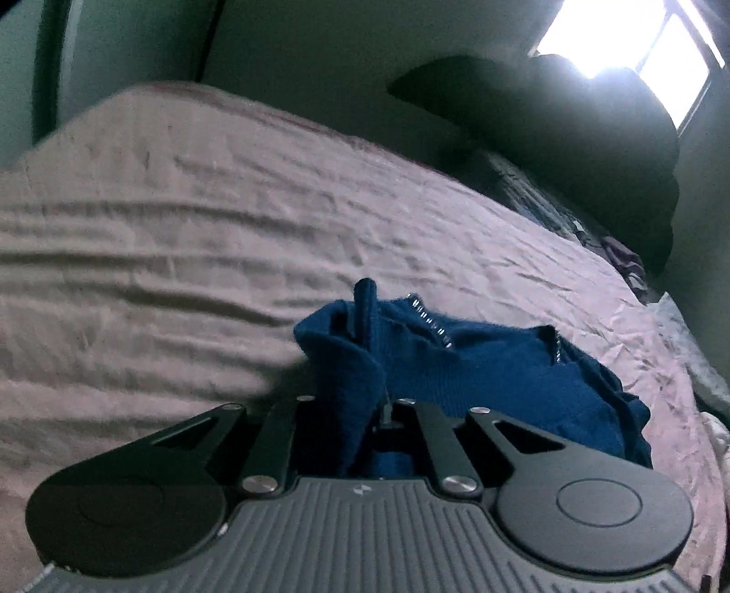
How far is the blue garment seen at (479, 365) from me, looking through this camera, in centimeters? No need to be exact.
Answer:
25 cm, roughly.
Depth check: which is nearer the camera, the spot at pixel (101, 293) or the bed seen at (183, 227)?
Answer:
The spot at pixel (101, 293), I think.
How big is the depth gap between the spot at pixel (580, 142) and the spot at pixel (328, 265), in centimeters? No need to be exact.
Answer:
Something like 89 cm.
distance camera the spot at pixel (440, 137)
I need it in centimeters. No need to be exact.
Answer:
I'd say 123 cm.
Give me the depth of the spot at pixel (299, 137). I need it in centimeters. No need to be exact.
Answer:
It's about 41 cm away.
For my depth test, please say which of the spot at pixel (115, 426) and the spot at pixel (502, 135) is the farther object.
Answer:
Looks like the spot at pixel (502, 135).
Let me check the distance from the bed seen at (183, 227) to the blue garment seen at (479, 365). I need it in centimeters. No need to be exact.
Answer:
It's about 25 cm.
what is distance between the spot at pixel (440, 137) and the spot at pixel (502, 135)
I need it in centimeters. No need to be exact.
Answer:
Around 27 cm.
